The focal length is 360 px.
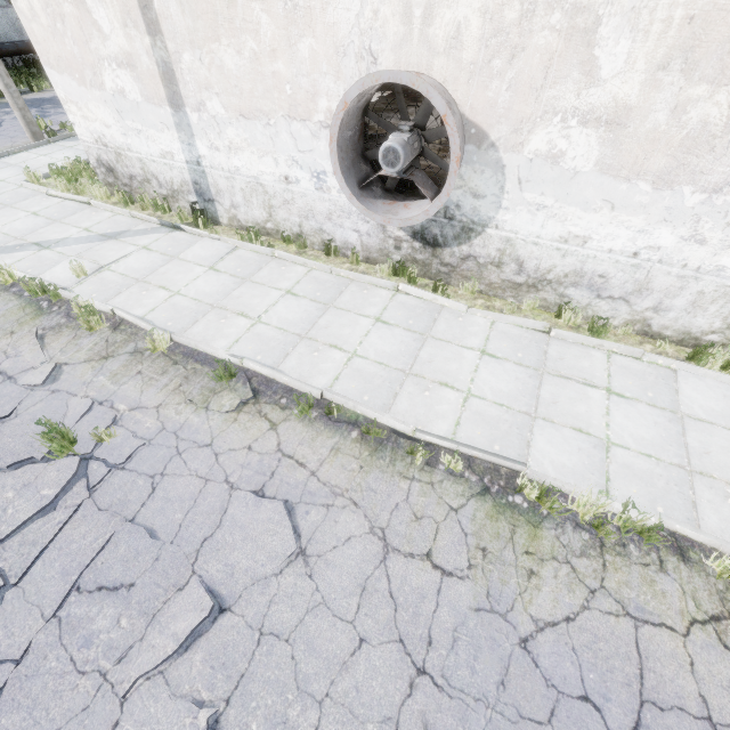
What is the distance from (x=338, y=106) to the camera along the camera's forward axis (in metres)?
5.64

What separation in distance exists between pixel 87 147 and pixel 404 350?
10.2 m

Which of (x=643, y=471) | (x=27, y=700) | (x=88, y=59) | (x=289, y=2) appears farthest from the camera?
(x=88, y=59)

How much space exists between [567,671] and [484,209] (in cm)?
634

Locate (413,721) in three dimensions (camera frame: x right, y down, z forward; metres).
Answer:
(0.42, 3.12, 3.20)

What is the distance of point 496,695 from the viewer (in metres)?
3.32

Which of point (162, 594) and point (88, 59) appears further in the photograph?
point (88, 59)

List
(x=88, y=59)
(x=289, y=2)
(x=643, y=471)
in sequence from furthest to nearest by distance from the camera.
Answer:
1. (x=88, y=59)
2. (x=289, y=2)
3. (x=643, y=471)

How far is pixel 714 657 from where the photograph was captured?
3525mm

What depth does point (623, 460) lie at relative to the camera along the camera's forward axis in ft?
16.3

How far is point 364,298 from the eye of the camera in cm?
735

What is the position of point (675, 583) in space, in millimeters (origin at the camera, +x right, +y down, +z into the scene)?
(3368, 2367, 3955)

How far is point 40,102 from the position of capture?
58.2ft

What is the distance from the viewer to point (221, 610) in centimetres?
373

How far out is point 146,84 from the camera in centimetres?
762

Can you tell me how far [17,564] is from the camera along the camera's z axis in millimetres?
3969

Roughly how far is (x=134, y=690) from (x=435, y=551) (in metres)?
3.11

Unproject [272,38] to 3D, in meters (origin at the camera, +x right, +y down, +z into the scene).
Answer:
(-1.54, -5.40, 6.03)

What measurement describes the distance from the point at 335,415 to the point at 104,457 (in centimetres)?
311

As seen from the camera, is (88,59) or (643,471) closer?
(643,471)

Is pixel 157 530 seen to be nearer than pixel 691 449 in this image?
Yes

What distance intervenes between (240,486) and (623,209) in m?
6.80

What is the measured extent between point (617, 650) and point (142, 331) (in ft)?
26.0
